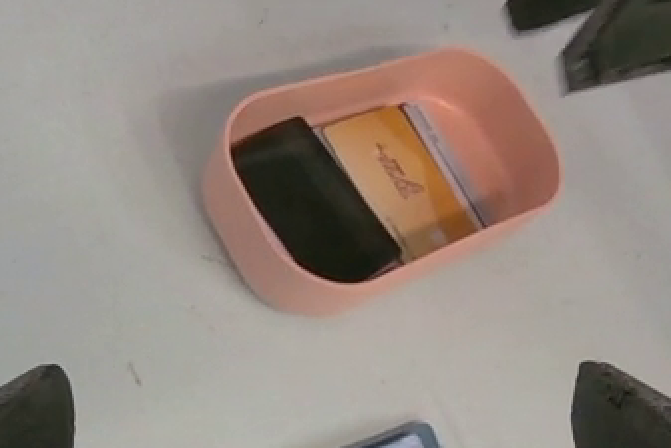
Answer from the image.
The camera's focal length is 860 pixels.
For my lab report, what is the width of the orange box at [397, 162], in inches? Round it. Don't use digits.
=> three inches
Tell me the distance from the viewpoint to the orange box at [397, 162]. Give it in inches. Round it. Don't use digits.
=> seventeen inches
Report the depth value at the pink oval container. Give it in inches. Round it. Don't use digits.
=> nineteen inches
